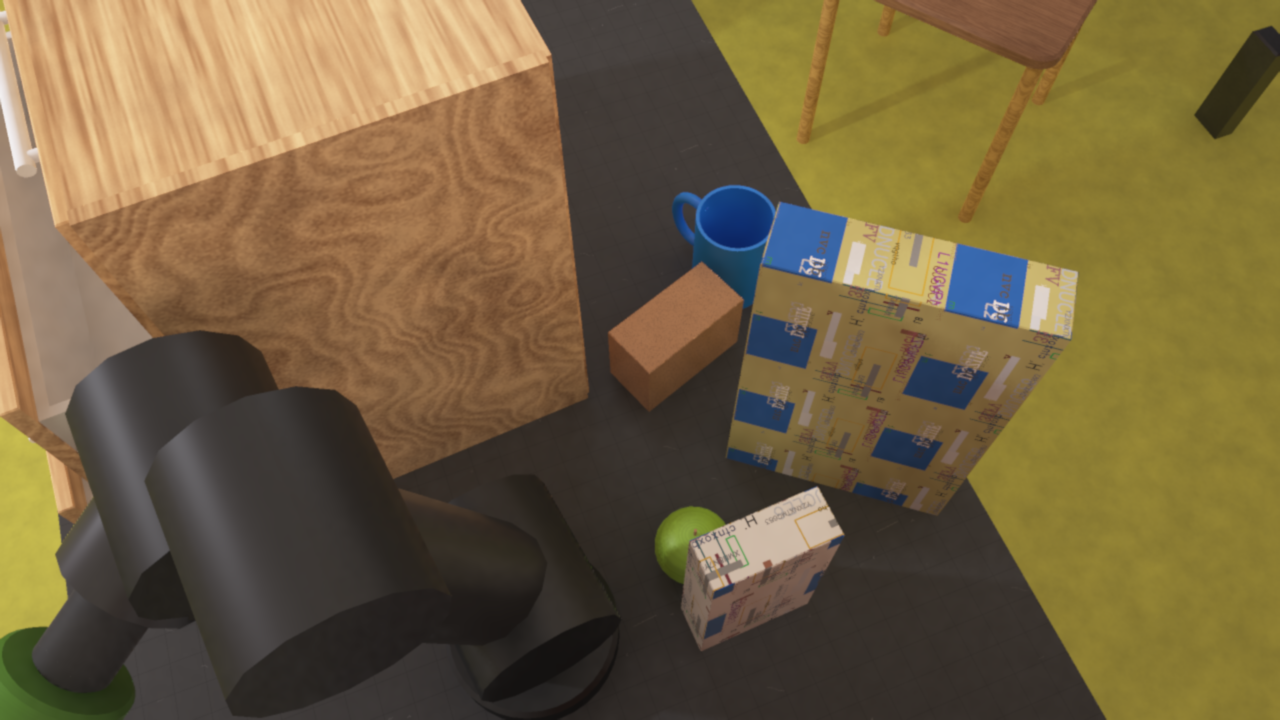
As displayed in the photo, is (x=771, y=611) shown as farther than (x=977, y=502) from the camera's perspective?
No

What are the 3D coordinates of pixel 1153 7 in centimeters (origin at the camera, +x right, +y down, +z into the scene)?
(120.3, -82.6, 234.6)

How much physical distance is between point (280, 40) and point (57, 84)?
0.121 meters

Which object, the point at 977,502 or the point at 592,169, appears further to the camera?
the point at 592,169

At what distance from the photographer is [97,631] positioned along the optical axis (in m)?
0.520

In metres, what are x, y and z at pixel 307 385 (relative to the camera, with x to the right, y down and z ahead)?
(-0.236, 0.018, 0.710)

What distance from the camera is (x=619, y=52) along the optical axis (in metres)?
1.129

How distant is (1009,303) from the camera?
0.606 m

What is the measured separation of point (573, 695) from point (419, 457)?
24.8 centimetres

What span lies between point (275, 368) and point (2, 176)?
10.62 inches

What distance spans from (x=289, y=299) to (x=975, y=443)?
48.9 centimetres

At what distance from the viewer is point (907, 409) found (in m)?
0.724

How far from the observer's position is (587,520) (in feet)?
2.850

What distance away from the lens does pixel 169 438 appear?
489mm

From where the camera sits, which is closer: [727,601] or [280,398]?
[280,398]

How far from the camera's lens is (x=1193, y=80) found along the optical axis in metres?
2.238

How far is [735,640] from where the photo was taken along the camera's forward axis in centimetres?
82.0

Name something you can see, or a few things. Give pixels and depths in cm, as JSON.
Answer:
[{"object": "box", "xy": [889, 355], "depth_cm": 66.8}]
